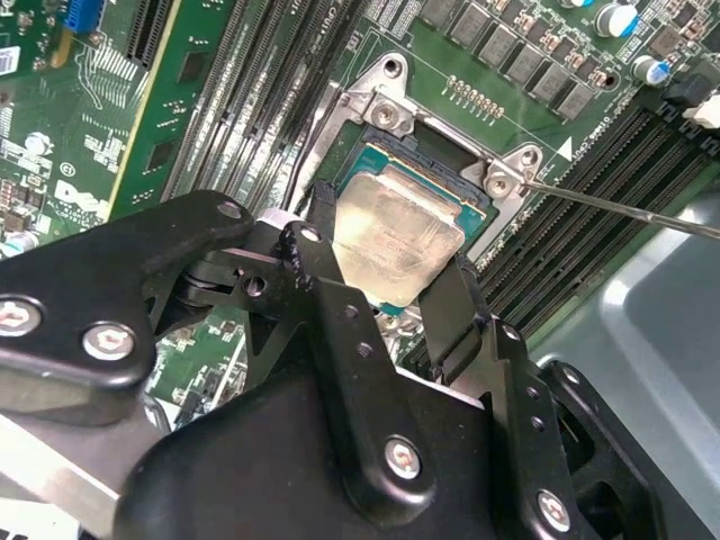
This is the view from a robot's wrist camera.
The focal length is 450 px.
**Question:** camera distance: point column 117, row 282 less than point column 612, row 438? (yes/no)
**Answer:** yes

**Question:** camera distance: point column 603, row 488 less than point column 444, row 185? (yes/no)
**Answer:** yes

**Question:** camera distance: point column 558, row 164 less than point column 156, row 403? (yes/no)
**Answer:** yes

**Question:** Distance of point column 658, row 394 from camera < 20 centimetres? (yes/no)
**Answer:** yes

**Question:** What is the direct line distance between point column 558, row 164 and point column 603, row 488 (centimeters)? A rough figure will do.
**Answer:** 10 centimetres

